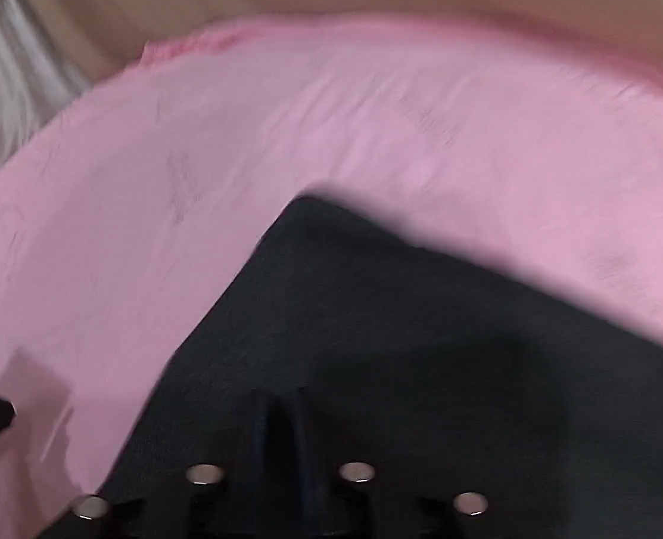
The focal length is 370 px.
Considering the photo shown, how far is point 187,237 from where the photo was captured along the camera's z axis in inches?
10.77

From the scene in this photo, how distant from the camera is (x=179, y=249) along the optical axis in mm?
265

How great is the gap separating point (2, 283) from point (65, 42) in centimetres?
64.5

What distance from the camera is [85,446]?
15.9 cm

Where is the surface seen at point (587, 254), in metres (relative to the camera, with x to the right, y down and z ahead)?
(0.169, -0.014, 0.201)

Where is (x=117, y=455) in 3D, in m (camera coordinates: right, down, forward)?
(-0.112, 0.098, 0.155)

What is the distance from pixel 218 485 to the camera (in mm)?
66

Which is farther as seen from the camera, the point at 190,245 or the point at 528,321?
the point at 190,245

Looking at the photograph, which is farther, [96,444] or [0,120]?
[0,120]

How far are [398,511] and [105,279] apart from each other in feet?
0.906

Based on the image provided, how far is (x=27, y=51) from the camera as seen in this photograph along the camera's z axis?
51.9 cm

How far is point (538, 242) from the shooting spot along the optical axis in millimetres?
212

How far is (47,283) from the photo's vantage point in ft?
0.871

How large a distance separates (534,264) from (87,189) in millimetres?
463

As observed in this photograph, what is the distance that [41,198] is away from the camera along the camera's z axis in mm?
401

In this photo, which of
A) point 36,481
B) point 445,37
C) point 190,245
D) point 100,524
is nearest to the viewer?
point 100,524

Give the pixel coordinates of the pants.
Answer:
[425, 340]

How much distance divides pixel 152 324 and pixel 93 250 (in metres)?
0.133
